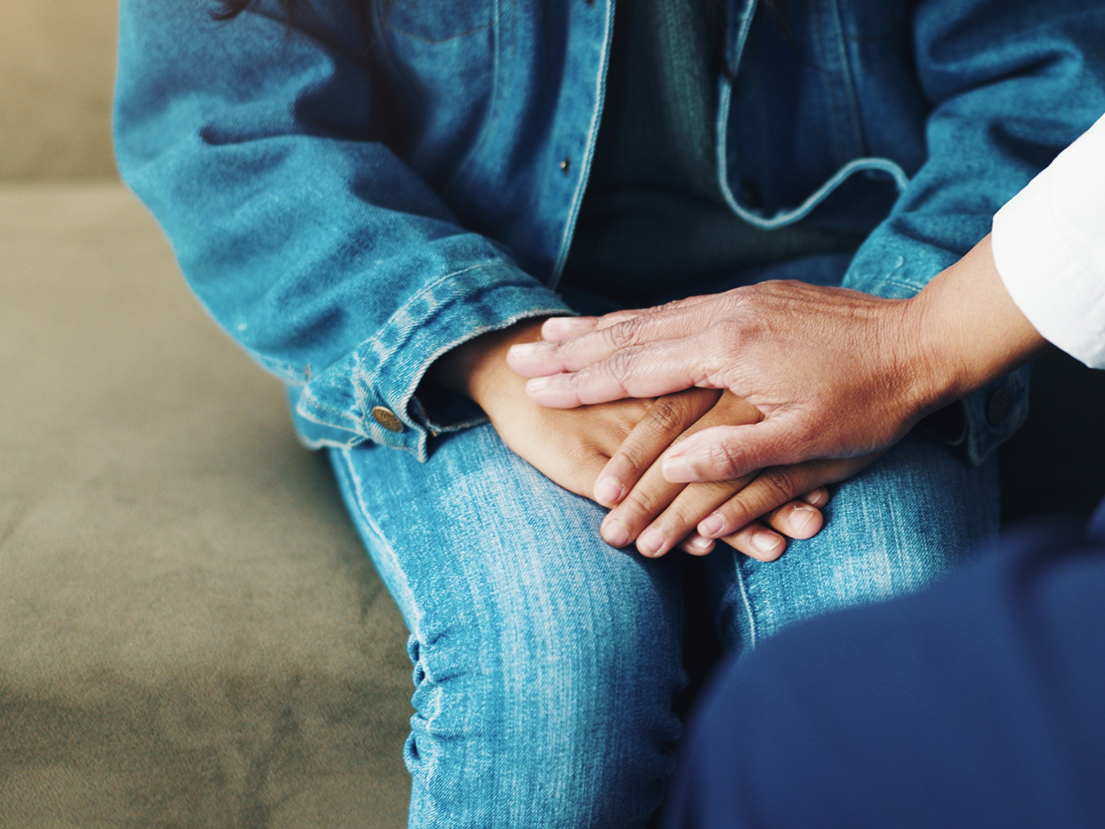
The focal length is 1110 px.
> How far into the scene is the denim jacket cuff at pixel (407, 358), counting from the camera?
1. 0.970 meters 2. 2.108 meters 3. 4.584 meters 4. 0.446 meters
4.
